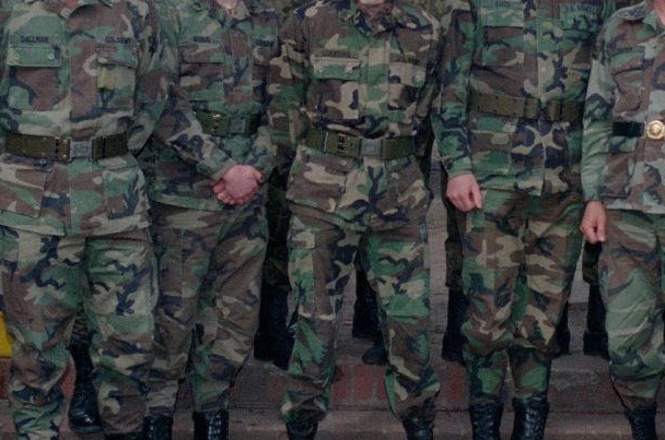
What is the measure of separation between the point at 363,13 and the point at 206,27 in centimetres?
56

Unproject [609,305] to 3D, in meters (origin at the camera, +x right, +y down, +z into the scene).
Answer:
(0.98, 0.30, 5.30)

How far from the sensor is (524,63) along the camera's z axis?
17.7ft

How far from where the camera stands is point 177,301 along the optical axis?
536 centimetres

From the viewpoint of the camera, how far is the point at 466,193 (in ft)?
17.4

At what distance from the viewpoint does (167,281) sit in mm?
5361

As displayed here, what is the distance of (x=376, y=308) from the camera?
5.83 meters

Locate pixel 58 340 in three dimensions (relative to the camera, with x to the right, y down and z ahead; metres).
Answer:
(-0.90, 0.39, 5.13)

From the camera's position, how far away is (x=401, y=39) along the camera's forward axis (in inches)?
209

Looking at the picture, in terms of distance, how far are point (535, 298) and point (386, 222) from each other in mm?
618

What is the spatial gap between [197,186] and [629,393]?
1709 millimetres

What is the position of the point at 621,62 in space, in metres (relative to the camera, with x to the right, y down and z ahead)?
(1.02, -0.56, 5.25)

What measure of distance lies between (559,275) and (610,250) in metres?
0.22

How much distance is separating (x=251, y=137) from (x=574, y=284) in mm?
3113

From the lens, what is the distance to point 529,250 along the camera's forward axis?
545cm

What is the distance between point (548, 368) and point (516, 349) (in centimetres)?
15

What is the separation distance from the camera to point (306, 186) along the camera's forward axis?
209 inches

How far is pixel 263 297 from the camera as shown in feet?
20.7
